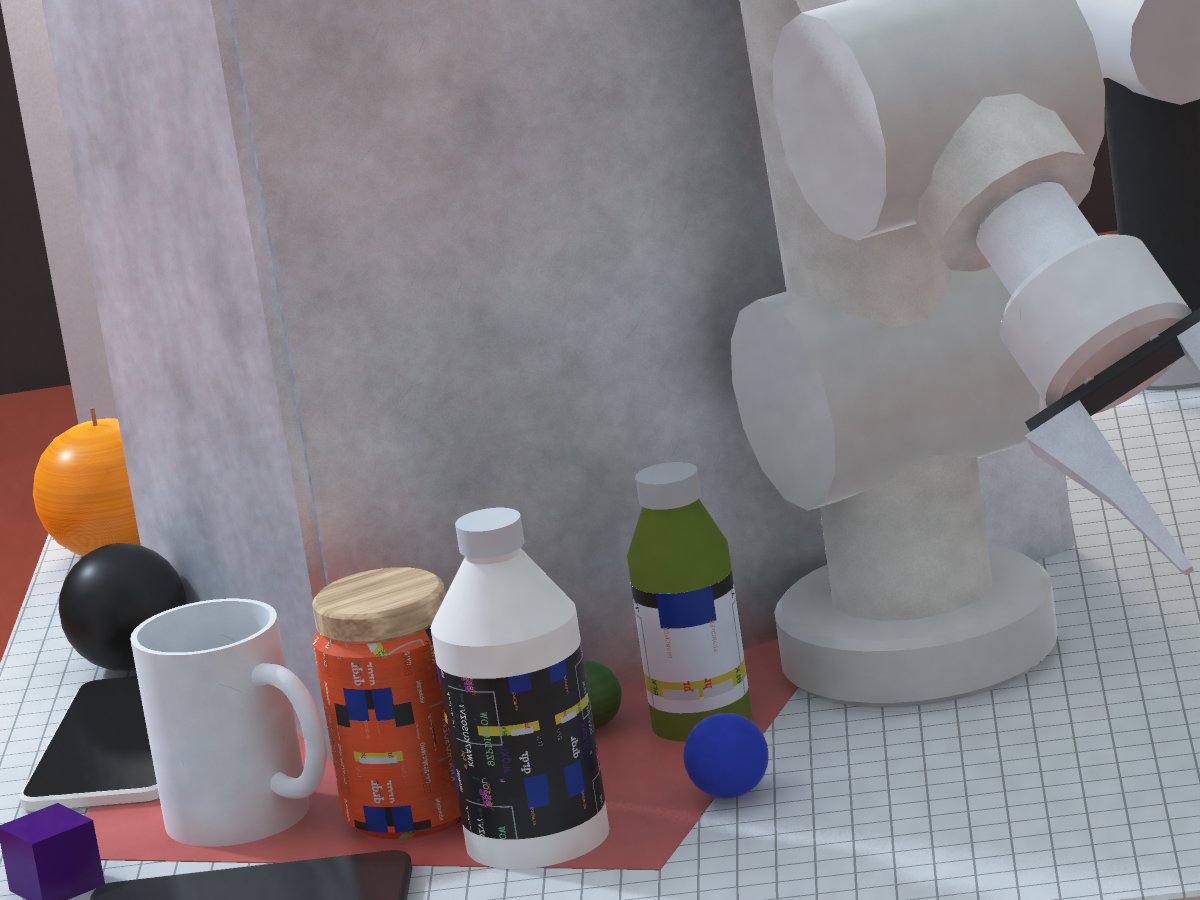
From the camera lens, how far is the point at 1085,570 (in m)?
2.536

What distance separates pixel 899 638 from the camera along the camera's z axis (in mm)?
2386

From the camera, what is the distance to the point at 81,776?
2438 millimetres

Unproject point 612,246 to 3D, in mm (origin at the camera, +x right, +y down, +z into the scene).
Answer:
(6, -99, 2411)

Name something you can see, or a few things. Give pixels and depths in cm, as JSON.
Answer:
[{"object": "mug", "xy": [226, 722], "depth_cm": 233.2}, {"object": "phone", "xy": [96, 752], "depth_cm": 246.6}]

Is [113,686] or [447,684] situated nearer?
[447,684]

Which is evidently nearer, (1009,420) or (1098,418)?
(1009,420)

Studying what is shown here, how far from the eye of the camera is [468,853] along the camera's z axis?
2.301 m

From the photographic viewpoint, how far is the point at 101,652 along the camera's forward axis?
100.97 inches

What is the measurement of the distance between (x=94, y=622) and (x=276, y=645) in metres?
0.237

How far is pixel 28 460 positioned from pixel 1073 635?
3191mm

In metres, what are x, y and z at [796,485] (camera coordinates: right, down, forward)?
(0.095, 0.017, 2.397)

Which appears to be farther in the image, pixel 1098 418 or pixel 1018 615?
pixel 1098 418

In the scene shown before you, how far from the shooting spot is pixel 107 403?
3771mm

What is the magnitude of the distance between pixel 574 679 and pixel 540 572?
2.02 inches

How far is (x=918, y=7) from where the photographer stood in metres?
2.208

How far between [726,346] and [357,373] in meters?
0.196

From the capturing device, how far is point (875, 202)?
86.62 inches
